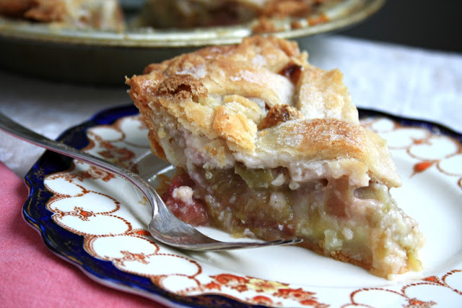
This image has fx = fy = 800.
What would the slice of pie at [276, 154] measure tip to tip? No need to be exact.
Answer:
around 12 cm
